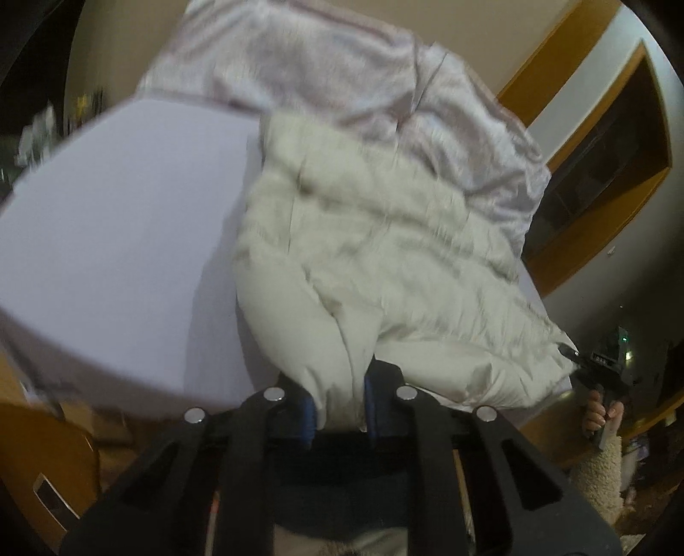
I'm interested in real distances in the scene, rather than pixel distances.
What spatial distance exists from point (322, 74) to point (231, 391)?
544 mm

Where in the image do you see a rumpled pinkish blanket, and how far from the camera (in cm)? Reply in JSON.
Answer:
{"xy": [325, 64], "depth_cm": 39.5}

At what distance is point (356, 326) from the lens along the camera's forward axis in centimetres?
10.9

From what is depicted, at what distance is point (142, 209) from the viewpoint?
19.0 cm

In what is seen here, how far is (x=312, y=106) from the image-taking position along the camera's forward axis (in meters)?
0.445

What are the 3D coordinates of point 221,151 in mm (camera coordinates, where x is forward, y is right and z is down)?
(289, -156, -166)

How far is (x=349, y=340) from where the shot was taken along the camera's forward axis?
10.1 centimetres

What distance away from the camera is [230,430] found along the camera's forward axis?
59mm

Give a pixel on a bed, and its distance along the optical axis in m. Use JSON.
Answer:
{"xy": [128, 214], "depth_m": 0.180}

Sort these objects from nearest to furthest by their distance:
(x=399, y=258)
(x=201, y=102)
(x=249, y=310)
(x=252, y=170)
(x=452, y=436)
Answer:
1. (x=452, y=436)
2. (x=249, y=310)
3. (x=399, y=258)
4. (x=252, y=170)
5. (x=201, y=102)

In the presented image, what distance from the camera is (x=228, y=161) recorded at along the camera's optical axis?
283 millimetres

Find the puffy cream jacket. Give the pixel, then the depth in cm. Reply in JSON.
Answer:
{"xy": [364, 240], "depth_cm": 23.7}

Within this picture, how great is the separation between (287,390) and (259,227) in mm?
138

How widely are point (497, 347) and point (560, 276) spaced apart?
165.2 cm

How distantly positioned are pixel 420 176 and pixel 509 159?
43.8 cm

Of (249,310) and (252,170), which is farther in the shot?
(252,170)

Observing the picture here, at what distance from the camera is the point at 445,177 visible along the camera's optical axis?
0.595 meters

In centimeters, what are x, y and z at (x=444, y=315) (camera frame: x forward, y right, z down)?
(23.8, 10.0, 3.5)

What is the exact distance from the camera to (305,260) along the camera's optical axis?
0.680ft

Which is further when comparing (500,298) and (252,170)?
(500,298)
